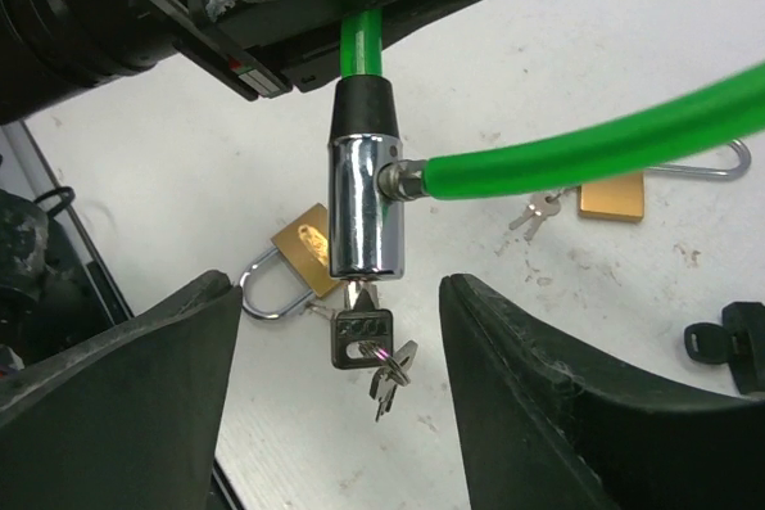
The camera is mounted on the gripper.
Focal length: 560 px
Q: If someone meant to list the key at (542, 207) and the brass padlock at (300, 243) from left to right but mistakenly went right to left, which would they name first, the brass padlock or the key at (542, 207)?
A: The key
Q: Mirror the photo across its vertical centre line. From the key at (542, 207), which way is the brass padlock now, left or right?
A: Right
